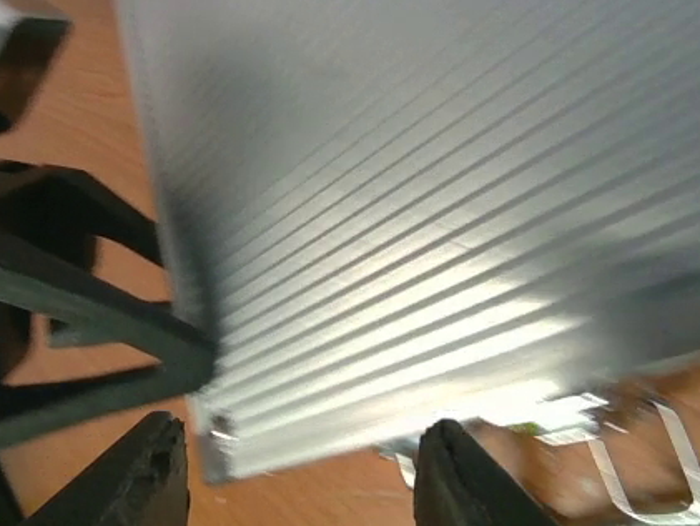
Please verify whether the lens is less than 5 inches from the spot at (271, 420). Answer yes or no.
no

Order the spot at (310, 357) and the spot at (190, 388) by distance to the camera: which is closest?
the spot at (310, 357)

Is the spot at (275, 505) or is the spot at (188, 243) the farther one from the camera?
the spot at (275, 505)

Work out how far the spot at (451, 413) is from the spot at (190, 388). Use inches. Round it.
3 inches

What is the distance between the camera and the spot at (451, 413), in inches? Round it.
5 inches

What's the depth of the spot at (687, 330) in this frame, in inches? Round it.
4 inches

